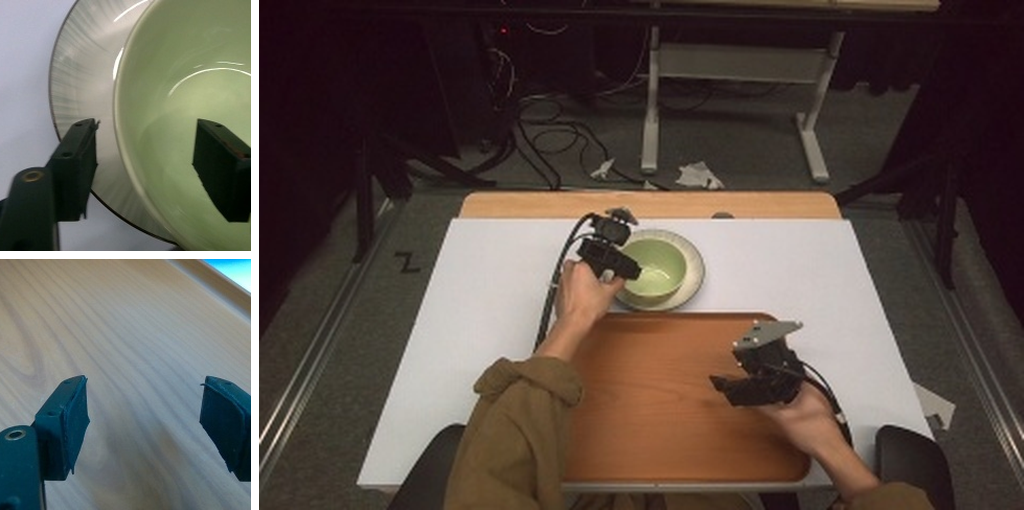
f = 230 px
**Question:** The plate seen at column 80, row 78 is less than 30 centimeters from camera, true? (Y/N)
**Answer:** Y

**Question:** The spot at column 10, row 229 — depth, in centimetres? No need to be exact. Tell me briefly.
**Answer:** The depth is 5 centimeters.

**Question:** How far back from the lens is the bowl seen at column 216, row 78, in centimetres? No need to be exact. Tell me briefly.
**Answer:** Approximately 15 centimeters.

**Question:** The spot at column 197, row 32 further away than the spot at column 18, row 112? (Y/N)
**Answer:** N

